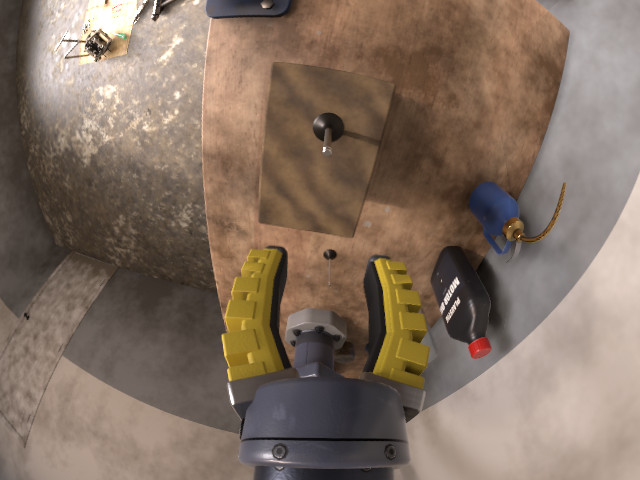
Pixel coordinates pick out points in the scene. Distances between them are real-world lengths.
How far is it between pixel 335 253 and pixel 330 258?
0.016 meters

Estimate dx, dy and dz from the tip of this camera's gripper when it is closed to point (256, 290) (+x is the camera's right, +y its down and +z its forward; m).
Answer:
(-0.029, -0.002, -0.024)

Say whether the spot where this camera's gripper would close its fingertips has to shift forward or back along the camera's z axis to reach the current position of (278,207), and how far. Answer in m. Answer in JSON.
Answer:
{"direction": "forward", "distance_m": 0.132}

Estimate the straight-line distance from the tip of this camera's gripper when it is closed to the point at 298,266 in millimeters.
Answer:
397

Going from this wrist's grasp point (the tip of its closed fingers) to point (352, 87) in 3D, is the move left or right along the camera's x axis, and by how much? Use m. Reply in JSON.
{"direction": "right", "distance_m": 0.024}

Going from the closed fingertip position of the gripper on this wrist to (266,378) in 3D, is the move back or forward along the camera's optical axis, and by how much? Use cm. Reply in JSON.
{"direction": "back", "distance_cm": 5.8}

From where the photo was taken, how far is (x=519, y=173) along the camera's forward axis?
1.154 feet

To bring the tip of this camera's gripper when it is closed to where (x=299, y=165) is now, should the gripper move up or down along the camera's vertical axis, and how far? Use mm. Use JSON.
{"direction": "up", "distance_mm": 93}

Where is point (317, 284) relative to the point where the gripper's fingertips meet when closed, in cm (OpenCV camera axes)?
(-0.9, 7.8, 42.3)

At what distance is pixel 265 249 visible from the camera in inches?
4.83

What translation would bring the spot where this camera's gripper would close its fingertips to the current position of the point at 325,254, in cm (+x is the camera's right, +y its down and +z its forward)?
(0.8, 0.7, 36.4)

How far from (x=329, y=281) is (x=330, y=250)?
2.97 inches

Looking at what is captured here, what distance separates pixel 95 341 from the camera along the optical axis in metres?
1.231

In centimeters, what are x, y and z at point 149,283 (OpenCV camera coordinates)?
(-157.1, 40.1, 183.9)

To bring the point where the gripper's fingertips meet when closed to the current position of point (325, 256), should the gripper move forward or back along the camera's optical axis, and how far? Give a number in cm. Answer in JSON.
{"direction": "forward", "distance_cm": 36.7}

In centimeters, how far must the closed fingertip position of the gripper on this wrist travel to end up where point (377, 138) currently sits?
15.0

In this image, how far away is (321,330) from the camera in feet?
1.845

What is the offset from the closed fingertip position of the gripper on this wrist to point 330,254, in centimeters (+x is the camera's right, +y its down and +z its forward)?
(1.7, 0.6, 36.0)

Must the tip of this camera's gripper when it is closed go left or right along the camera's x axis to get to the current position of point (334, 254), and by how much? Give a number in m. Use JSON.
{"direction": "right", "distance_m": 0.025}
